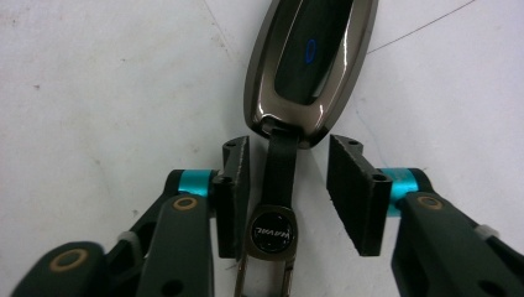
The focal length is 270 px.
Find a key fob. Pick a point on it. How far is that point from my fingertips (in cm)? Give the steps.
Where the fingertips would meet: at (283, 163), depth ≈ 11.2 cm
Key fob: at (312, 43), depth ≈ 10.1 cm
Forward = object depth - fingertip depth = 10.1 - 11.2 = -1.1 cm
Right of the fingertips ≈ 1.0 cm
Down from the fingertips ≈ -4.6 cm
Total distance = sqrt(forward^2 + right^2 + down^2) = sqrt((-1.1)^2 + 1.0^2 + (-4.6)^2) = 4.8 cm
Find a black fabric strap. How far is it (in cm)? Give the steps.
Pixel: (278, 173)
Opposite edges: (275, 204), (284, 130)
Apparent span = sqrt((284 - 275)^2 + (204 - 130)^2) = 75 px
Actual span ≈ 2.7 cm
Distance from the camera = focal length * actual span / apparent span = 270 * 2.7 / 75 = 9.7 cm
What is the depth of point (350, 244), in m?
0.108
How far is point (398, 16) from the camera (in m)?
0.116
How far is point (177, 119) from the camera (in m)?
0.112
